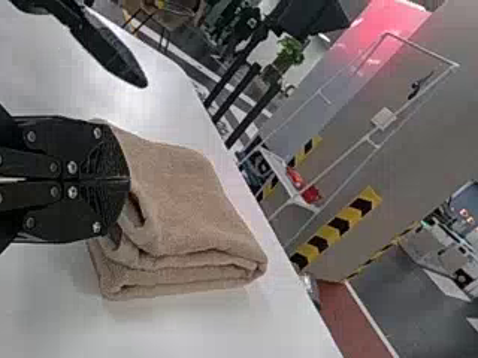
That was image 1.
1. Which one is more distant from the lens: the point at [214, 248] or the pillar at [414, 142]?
pillar at [414, 142]
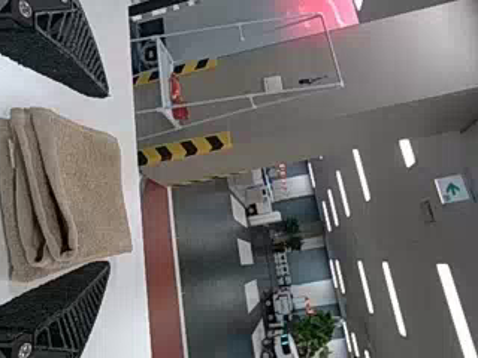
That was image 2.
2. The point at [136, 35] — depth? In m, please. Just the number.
2.61
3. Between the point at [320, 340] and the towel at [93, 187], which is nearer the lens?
towel at [93, 187]
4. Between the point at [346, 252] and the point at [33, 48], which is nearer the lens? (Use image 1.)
point at [33, 48]
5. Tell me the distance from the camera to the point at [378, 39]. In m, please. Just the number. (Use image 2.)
2.25
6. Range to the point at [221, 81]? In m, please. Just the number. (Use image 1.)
2.21
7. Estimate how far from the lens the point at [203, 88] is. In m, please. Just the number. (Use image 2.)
2.40
